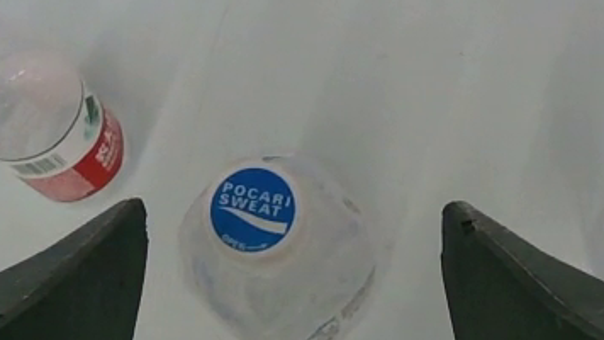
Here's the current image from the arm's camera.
Which object would measure longer with a ruler, the bottle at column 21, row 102 or the blue cap at column 253, row 203?
(A) the blue cap
(B) the bottle

B

Which way must the blue cap at column 253, row 203 move to reach the bottle, left or right?
(A) right
(B) left

B

which direction in depth does the blue cap at column 253, row 203 travel to get to the bottle: farther from the camera or closer to it?
(A) farther
(B) closer

A

To get the bottle onto the blue cap at column 253, row 203, is the required image direction down or up?
(A) up
(B) down

B

